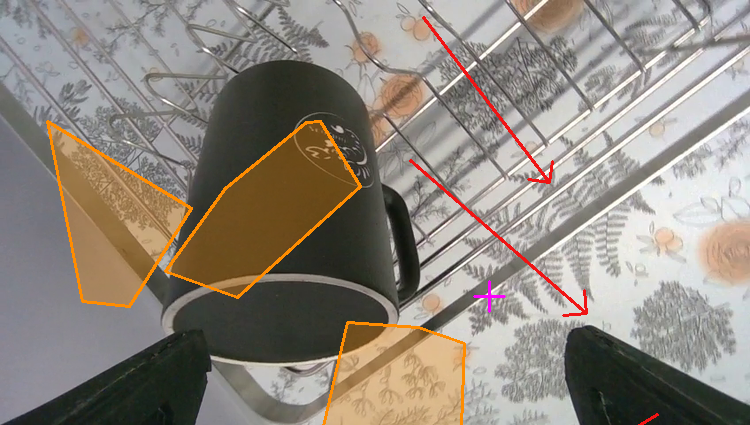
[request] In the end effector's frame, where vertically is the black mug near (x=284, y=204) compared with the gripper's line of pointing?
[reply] 2.2 centimeters up
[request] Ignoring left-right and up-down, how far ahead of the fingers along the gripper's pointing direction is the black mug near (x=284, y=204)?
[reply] 4.0 centimeters
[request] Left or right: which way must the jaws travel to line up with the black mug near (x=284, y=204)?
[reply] left
